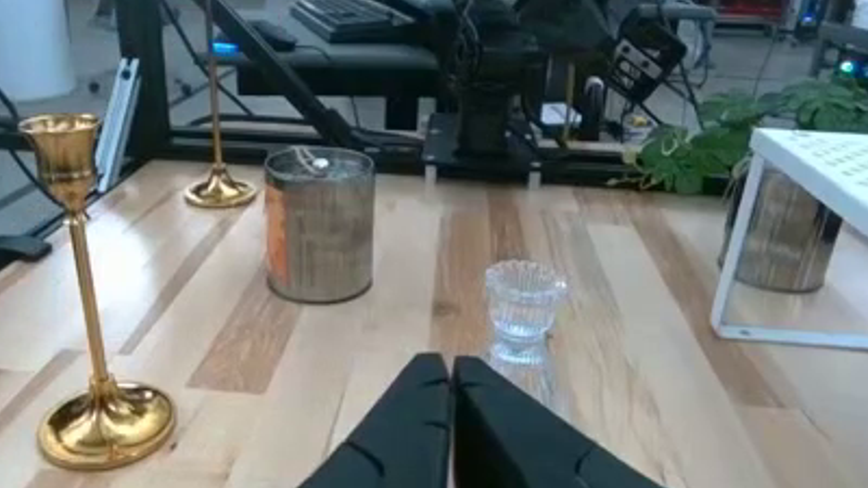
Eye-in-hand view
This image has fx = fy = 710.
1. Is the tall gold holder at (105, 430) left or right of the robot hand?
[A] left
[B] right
A
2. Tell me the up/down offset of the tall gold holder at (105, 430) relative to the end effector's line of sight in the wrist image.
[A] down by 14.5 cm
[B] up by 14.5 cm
A
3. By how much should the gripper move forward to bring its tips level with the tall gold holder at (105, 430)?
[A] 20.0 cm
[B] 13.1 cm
A
